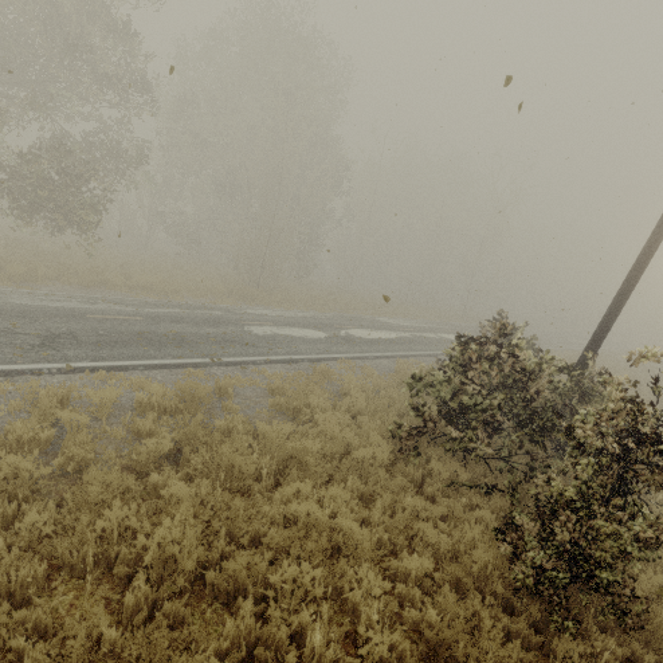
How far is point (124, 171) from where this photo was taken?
856 inches

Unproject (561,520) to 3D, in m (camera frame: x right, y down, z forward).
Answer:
(2.37, 1.95, 4.15)

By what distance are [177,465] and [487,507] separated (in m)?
4.93

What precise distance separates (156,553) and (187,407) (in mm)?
4062

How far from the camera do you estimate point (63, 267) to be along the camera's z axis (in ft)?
60.4

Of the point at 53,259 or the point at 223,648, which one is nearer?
the point at 223,648

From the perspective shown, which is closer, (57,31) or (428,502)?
(428,502)

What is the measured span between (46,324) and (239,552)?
8.89 metres

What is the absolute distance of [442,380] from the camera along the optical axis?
7524mm

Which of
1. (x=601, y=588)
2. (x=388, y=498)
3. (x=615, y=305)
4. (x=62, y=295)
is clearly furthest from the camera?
(x=62, y=295)

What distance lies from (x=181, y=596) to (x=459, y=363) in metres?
5.73

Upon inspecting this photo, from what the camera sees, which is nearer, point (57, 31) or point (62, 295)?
point (62, 295)

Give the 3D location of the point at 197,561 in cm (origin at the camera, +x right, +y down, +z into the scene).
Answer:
(-143, 248, 452)

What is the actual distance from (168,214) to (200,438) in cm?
2969

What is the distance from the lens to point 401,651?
3.84 meters

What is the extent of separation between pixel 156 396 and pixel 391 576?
5.03 meters

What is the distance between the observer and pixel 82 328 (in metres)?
11.3

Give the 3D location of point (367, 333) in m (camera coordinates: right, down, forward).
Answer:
(1.67, 0.15, 19.62)

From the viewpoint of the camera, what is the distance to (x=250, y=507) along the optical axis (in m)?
5.24

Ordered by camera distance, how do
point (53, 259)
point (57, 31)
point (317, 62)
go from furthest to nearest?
point (317, 62) → point (53, 259) → point (57, 31)

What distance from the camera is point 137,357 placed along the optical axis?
10.2 meters

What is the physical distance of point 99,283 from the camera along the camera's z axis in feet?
62.1

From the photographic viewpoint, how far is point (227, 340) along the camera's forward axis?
43.5 feet
